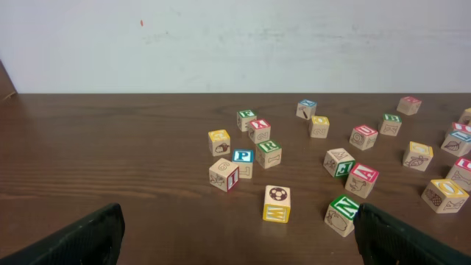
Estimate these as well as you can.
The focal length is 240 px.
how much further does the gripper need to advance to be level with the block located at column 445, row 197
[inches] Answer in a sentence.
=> Measured along the approach axis, the fingertips are short of the block located at column 445, row 197 by 6.0 inches.
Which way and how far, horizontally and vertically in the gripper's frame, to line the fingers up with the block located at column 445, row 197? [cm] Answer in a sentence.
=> To line the gripper up with the block located at column 445, row 197 in its own frame, it should move 25.3 centimeters right and 12.5 centimeters down.
